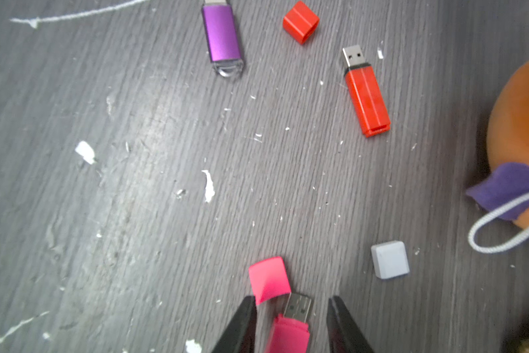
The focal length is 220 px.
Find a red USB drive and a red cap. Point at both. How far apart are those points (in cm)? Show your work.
Red USB drive: pixel (364, 88), depth ~ 13.4 cm
Red cap: pixel (300, 19), depth ~ 13.4 cm
Offset in the image plane ~ 5.5 cm
Depth offset = 13.4 - 13.4 = 0.0 cm
Distance = sqrt(offset in the image plane**2 + depth offset**2) = sqrt(5.5**2 + 0.0**2) = 5.5 cm
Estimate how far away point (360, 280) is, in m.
0.125
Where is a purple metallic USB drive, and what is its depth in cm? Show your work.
Location: (225, 54)
Edges: (206, 33), (234, 27)
Size in pixels = sqrt((234 - 206)**2 + (33 - 27)**2) = 29 px
Real size ~ 1.6 cm
Distance from the camera = focal length * real size / size in pixels = 220 * 1.6 / 29 = 12.1 cm
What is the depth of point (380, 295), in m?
0.126
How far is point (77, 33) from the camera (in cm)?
11.8
